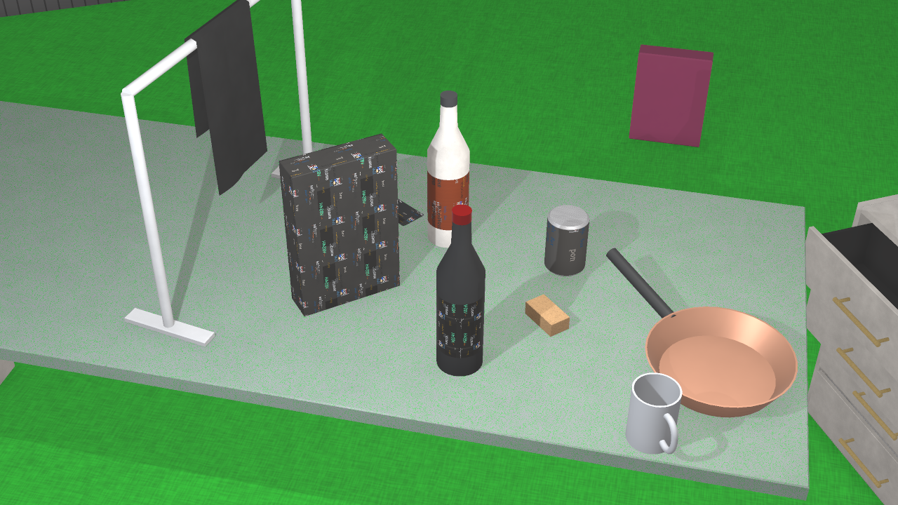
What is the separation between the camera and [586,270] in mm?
2112

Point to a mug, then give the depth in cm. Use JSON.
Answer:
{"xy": [652, 420], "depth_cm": 171.3}

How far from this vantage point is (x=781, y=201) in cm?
378.0

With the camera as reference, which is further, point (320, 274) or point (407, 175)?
point (407, 175)

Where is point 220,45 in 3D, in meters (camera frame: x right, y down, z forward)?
(-0.368, -0.334, 1.881)

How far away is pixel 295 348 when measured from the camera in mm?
1938

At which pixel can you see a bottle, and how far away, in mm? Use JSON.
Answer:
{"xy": [446, 172], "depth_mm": 2065}

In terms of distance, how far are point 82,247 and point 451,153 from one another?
2.327 feet

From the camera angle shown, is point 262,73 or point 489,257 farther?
point 262,73

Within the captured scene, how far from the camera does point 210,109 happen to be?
74.72 inches

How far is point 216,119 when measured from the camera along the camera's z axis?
1.919 m

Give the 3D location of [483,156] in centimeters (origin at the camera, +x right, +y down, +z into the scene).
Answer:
(11.6, -32.7, 398.5)

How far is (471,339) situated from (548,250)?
31.2cm

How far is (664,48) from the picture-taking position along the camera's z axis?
391.0 cm

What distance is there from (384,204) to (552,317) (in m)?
0.339

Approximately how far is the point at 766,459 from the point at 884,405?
3.007 feet

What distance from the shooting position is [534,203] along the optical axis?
7.482 feet

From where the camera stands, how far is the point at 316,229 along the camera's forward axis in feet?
6.268

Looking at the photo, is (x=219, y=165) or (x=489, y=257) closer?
(x=219, y=165)
